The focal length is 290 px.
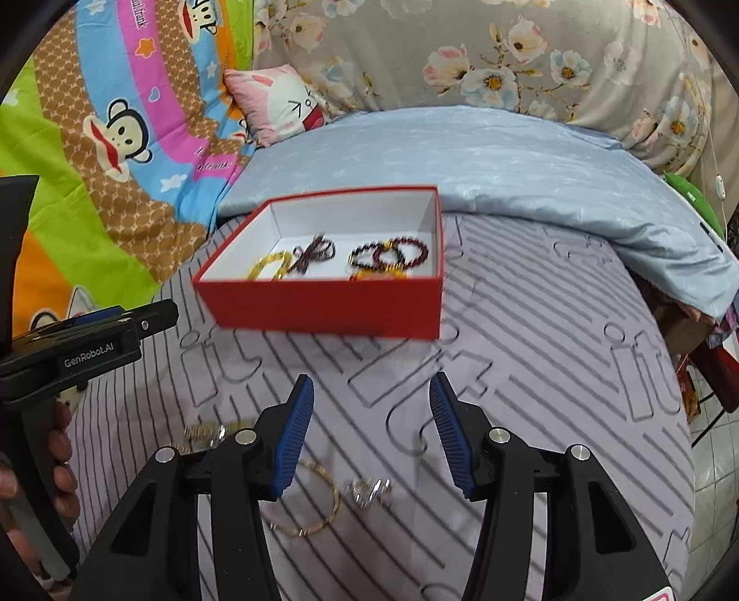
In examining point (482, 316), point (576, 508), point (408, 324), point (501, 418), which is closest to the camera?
point (576, 508)

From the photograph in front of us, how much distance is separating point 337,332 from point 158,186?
1.747 feet

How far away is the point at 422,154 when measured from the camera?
0.51m

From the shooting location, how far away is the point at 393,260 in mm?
318

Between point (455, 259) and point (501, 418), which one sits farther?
point (455, 259)

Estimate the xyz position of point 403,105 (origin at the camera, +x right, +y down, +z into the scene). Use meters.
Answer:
(0.131, -0.810, 0.914)

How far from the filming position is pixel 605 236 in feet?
1.07

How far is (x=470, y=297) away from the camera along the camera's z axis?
0.26 m

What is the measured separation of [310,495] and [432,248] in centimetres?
28.3

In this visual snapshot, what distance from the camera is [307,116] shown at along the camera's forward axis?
86.8 centimetres

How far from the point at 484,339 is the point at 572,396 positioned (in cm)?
9.1

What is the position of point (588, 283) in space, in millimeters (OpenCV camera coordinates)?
(245, -31, 254)

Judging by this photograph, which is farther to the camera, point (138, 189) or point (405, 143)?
point (405, 143)

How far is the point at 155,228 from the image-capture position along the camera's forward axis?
40.7 cm

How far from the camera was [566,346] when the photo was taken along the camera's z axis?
206 mm

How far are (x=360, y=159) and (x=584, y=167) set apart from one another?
532 mm

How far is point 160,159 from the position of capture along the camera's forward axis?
0.45 meters
